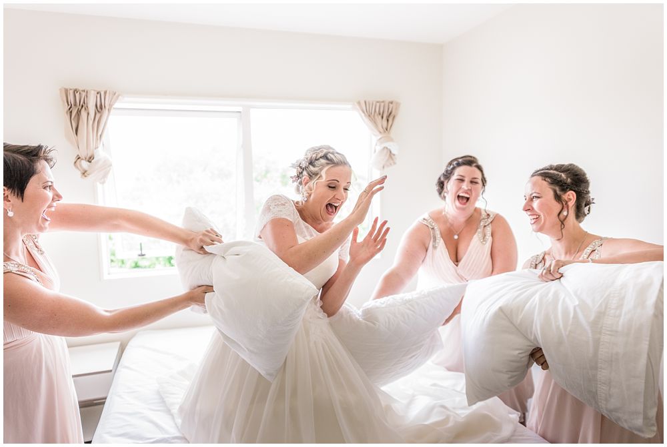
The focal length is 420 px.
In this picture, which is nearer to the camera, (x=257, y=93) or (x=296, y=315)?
(x=296, y=315)

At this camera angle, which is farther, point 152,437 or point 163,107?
point 163,107

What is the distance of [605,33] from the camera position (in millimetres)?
2174

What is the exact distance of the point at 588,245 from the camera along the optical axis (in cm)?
162

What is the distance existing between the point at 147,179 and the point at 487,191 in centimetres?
258

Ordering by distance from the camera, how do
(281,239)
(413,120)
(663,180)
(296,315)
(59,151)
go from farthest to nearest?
(413,120) → (59,151) → (663,180) → (281,239) → (296,315)

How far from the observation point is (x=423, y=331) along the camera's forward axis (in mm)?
1579

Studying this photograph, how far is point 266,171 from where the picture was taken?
340cm

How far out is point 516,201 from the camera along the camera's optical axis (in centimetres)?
286

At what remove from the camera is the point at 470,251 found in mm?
2154

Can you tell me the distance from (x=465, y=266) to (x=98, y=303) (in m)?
2.48

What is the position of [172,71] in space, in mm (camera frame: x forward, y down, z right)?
(2969, -1069, -1134)

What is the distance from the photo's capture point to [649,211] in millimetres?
1984

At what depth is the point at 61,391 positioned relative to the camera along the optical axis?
138 centimetres

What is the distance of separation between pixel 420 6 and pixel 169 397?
2690mm

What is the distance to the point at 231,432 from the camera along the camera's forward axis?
137 cm

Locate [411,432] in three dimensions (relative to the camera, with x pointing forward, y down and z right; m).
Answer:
(1.39, 0.69, 0.26)

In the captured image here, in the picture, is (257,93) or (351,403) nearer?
(351,403)

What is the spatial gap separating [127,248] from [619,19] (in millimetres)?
3424

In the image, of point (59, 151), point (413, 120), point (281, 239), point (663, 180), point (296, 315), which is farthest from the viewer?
point (413, 120)

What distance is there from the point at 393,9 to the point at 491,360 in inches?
94.1

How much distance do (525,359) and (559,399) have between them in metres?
0.35

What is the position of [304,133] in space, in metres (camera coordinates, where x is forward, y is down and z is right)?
(3.50, -0.75, -0.24)
